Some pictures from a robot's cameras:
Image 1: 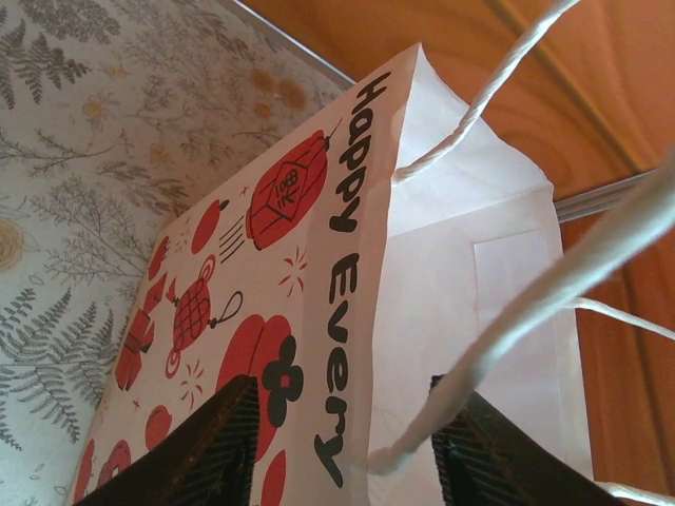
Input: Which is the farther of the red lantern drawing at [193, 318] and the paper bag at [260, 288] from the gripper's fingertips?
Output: red lantern drawing
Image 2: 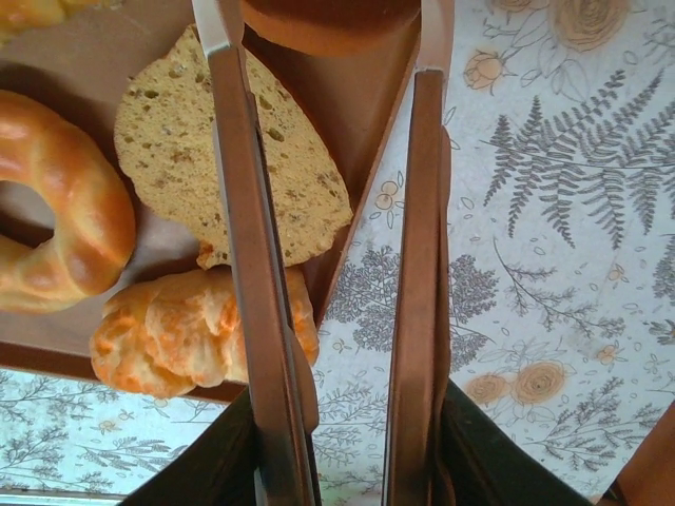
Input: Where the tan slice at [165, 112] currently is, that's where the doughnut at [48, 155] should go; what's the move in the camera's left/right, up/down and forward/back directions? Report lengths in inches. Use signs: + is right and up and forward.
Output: (2.0, 0.7, 0.0)
